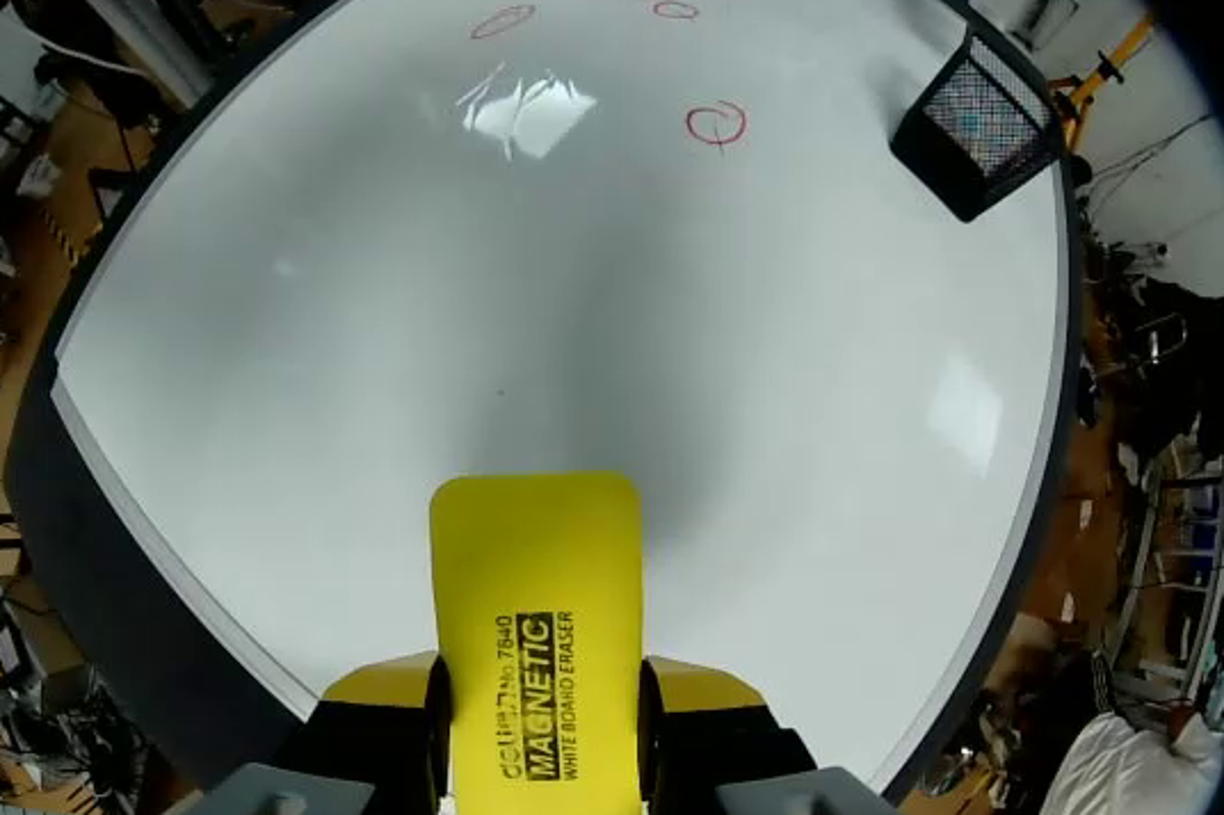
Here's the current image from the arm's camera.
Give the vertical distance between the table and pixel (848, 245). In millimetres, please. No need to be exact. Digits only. 0
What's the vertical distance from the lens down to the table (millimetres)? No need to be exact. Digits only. 185
